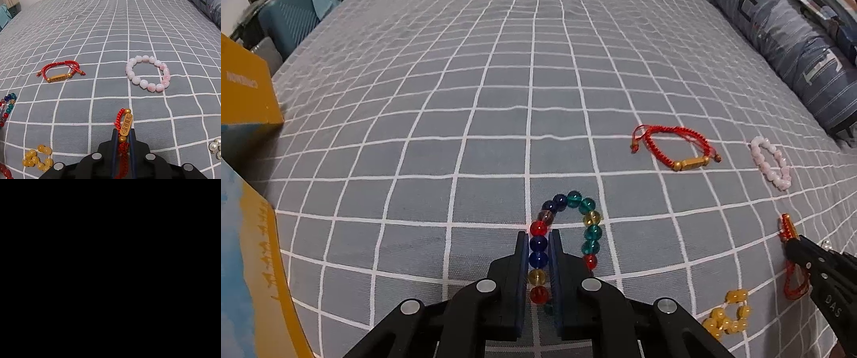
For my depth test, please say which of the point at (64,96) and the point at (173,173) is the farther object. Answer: point at (64,96)
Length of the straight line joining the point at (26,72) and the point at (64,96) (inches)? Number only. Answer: 5.8
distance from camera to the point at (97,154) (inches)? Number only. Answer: 3.1
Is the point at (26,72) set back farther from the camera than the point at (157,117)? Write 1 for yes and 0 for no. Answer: 1
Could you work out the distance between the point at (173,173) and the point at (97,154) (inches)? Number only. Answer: 2.1
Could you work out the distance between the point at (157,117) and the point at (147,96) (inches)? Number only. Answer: 1.3
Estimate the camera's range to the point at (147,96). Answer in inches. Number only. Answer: 6.3
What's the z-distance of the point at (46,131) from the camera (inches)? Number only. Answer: 5.4
